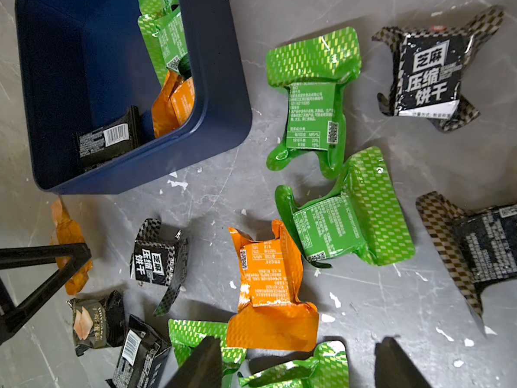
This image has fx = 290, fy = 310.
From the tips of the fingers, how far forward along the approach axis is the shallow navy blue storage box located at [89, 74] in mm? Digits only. 262
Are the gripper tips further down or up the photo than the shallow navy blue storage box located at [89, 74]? down
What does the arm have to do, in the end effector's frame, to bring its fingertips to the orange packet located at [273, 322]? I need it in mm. left by 13, then down by 81, then forward by 79
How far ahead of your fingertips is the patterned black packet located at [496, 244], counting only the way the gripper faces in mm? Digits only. 62
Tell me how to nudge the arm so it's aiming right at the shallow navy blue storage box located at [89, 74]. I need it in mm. left by 217, then up by 48
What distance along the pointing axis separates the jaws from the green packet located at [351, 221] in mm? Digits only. 93
